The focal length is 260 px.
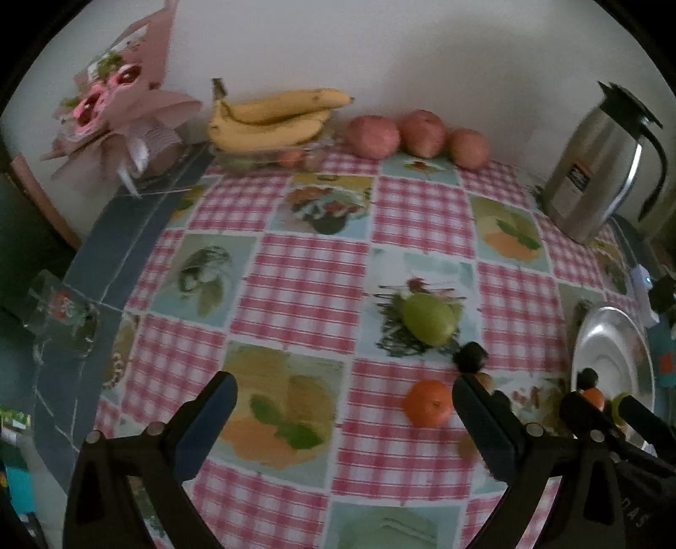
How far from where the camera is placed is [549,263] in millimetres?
258

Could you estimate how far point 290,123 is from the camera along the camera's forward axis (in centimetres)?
29.0

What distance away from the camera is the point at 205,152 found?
0.394 m

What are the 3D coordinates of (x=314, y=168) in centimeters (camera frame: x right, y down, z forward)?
(-3.8, -18.1, 33.2)

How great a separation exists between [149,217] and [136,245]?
0.057m

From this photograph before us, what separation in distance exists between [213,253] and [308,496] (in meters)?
0.271

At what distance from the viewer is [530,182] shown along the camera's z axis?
33.9cm

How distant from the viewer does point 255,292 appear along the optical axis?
252 mm

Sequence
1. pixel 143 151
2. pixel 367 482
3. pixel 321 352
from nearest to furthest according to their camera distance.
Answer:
pixel 367 482 < pixel 321 352 < pixel 143 151

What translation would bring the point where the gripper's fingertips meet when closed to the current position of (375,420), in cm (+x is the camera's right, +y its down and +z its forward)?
(2.7, 6.7, 6.5)

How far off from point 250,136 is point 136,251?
9.13 inches

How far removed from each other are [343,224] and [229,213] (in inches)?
5.92

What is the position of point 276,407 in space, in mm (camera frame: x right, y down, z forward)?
(-55, 94, 201)

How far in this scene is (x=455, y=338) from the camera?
0.225 m

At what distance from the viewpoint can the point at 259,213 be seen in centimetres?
29.8

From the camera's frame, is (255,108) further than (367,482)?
Yes

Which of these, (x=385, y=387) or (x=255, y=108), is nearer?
(x=385, y=387)

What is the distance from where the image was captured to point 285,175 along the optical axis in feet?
1.101

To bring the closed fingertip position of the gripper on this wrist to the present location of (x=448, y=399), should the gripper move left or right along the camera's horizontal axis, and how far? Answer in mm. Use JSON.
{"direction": "right", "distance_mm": 81}

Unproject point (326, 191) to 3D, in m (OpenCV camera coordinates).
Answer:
(-0.020, -0.135, 0.311)

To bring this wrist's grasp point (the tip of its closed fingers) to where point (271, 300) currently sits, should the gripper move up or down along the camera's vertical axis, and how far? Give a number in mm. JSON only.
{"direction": "up", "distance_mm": 32}

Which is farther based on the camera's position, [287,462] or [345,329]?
[345,329]

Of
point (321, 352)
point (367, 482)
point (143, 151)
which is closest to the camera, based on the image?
point (367, 482)

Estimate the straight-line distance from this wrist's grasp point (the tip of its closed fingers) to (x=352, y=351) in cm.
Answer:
9.4

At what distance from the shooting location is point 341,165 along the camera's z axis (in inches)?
13.54

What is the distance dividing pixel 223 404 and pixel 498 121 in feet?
1.653

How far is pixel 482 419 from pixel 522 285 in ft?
0.780
